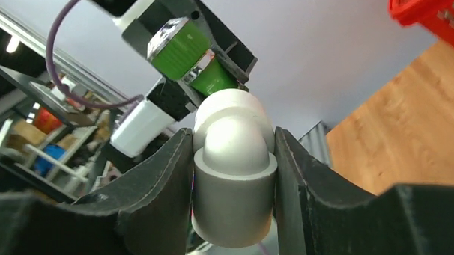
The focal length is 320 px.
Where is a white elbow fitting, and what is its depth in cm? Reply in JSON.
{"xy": [234, 134], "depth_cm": 12.4}
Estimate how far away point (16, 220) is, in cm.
3.3
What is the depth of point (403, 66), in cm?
74.4
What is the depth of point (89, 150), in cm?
425.5
